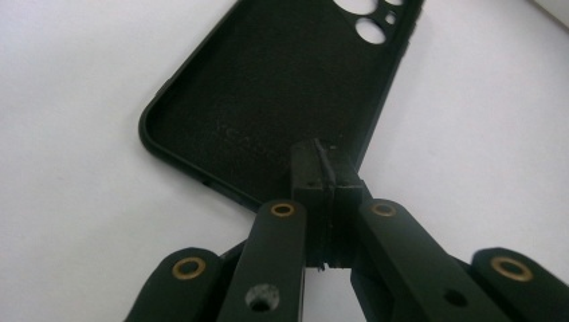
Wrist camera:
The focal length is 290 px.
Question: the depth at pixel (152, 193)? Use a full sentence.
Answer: The depth of pixel (152, 193) is 10.0 cm.

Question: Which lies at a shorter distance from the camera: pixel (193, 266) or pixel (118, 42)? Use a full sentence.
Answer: The nearer to the camera, of pixel (193, 266) and pixel (118, 42), is pixel (193, 266).

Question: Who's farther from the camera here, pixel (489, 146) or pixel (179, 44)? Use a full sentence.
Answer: Of the pair pixel (489, 146) and pixel (179, 44), the one farther out is pixel (489, 146).

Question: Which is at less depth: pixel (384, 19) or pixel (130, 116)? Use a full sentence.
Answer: When pixel (384, 19) and pixel (130, 116) are compared by distance to the camera, the closer is pixel (130, 116).

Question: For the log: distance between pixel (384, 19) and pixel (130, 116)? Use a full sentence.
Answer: Between pixel (384, 19) and pixel (130, 116), the distance is 14.0 cm.

